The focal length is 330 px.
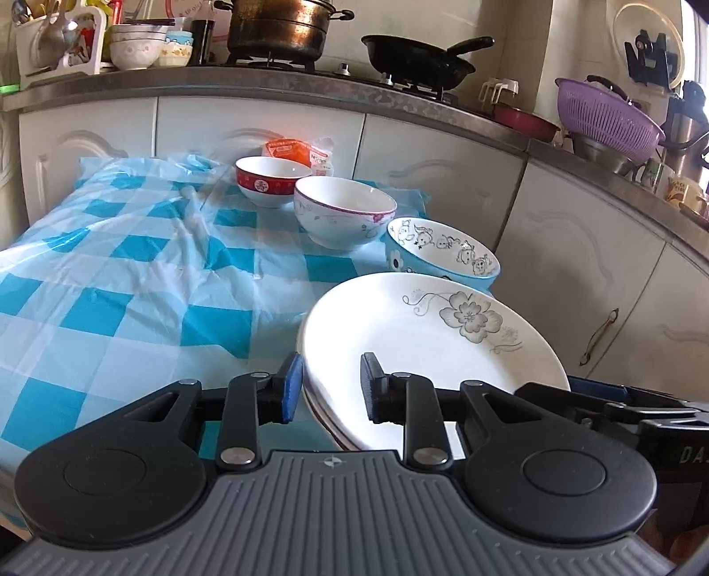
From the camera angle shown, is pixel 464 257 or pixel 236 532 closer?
pixel 236 532

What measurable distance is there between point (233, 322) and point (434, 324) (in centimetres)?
14.7

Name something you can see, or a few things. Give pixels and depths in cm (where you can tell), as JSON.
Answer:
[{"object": "blue cartoon bowl", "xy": [443, 259]}, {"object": "red bowl", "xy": [270, 181], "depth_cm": 40.2}, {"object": "orange packet", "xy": [288, 148], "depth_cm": 50.5}, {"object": "pot", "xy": [277, 29], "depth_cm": 52.7}, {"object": "pan", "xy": [416, 60], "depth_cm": 62.4}]

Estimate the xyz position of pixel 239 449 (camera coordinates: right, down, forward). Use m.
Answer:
(-0.022, 0.036, 0.061)

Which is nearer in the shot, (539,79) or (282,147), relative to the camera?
(282,147)

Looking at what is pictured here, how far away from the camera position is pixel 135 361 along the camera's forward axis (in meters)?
0.180

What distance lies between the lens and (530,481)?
0.046 meters

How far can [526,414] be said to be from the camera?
7.4 centimetres

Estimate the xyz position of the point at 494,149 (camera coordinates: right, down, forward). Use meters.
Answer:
(0.295, -0.256, 0.560)

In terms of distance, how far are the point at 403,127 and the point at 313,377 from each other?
0.549 meters

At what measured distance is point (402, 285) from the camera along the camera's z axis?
0.769 feet

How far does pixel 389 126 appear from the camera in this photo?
1.833 ft

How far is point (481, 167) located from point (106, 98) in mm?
714

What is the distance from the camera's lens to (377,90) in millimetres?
506

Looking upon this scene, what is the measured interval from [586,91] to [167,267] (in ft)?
2.553

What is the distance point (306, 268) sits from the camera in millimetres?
321

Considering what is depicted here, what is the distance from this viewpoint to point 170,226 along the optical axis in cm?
32.7

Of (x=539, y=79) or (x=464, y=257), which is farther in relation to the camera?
(x=539, y=79)
